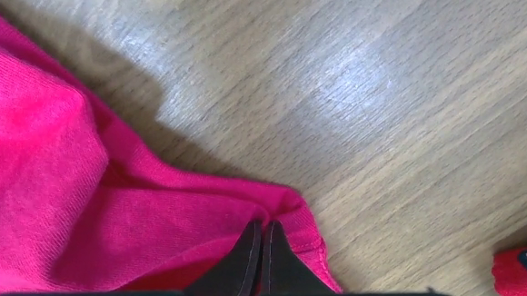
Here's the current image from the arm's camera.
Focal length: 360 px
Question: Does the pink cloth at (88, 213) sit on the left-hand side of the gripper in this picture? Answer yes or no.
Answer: Yes.

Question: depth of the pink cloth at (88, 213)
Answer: About 4.9 in.

